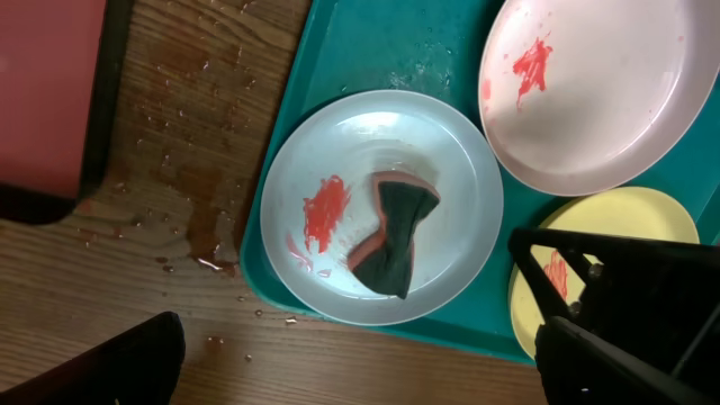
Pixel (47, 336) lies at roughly 11.2 inches from the camera.
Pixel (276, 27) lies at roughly 9.8 inches from the camera.
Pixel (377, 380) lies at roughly 13.5 inches from the camera.
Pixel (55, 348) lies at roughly 11.4 inches from the camera.
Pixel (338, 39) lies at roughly 10.0 inches from the camera.
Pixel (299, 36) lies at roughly 9.9 inches from the camera.
